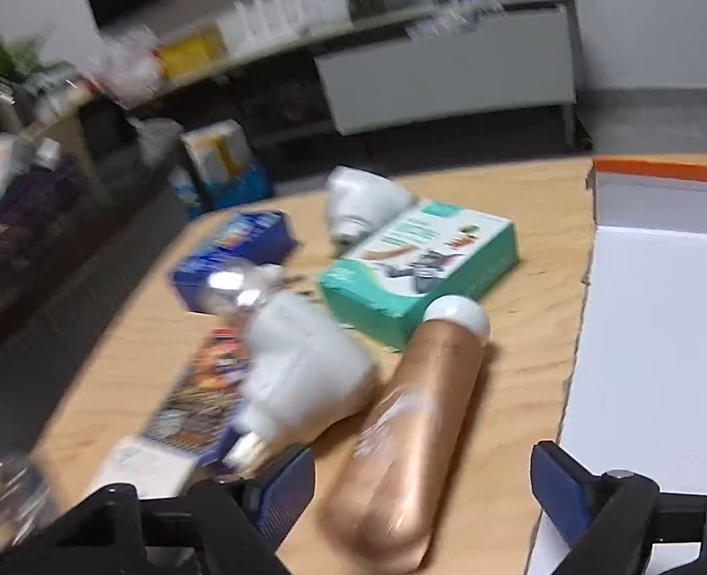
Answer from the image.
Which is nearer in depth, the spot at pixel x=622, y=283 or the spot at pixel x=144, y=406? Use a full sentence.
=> Between the spot at pixel x=144, y=406 and the spot at pixel x=622, y=283, the nearer to the camera turns out to be the spot at pixel x=622, y=283.
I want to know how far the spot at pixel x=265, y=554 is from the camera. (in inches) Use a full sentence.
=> From where the picture was taken, the spot at pixel x=265, y=554 is about 2.6 in away.
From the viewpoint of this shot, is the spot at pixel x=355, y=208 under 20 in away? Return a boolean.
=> True
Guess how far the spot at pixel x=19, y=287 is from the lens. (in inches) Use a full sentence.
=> The z-distance from the camera to the spot at pixel x=19, y=287 is 15.5 in.
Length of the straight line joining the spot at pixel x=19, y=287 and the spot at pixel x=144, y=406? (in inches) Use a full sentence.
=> In the real scene, the spot at pixel x=19, y=287 and the spot at pixel x=144, y=406 are separated by 8.8 in, point to point.
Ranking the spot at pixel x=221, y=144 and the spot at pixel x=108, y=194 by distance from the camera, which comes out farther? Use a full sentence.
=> Looking at the spot at pixel x=221, y=144 and the spot at pixel x=108, y=194, the one further back is the spot at pixel x=221, y=144.
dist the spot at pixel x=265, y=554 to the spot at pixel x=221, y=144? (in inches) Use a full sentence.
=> A string stretched from the spot at pixel x=265, y=554 to the spot at pixel x=221, y=144 would measure 52.5 in.
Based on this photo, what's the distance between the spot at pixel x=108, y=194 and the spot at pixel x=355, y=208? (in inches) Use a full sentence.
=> The spot at pixel x=108, y=194 and the spot at pixel x=355, y=208 sit about 13.6 in from each other.
